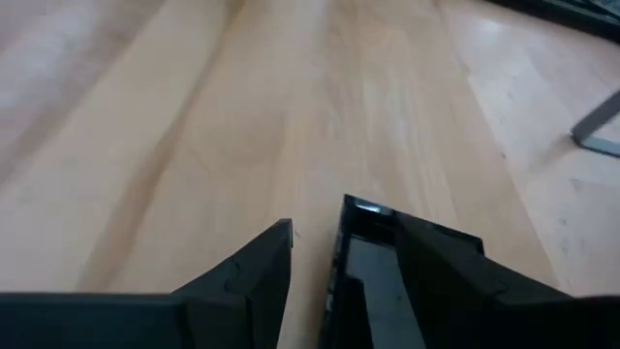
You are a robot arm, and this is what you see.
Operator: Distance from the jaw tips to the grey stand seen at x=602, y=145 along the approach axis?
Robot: Roughly 0.138 m.
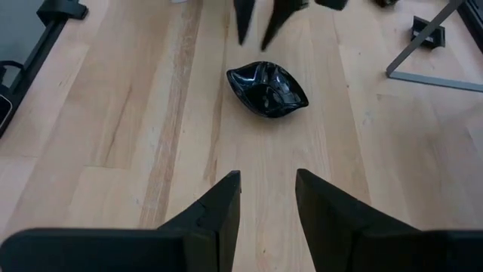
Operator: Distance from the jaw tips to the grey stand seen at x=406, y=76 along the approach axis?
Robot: Roughly 0.318 m.
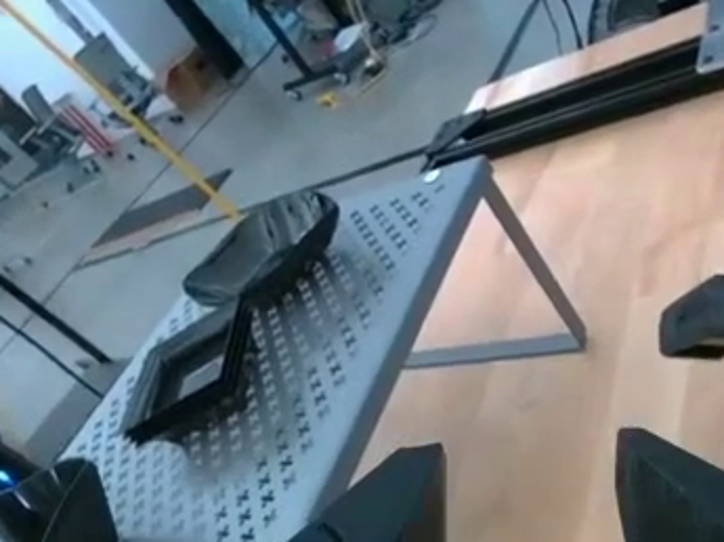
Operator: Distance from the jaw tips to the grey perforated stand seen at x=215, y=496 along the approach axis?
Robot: Roughly 0.139 m.
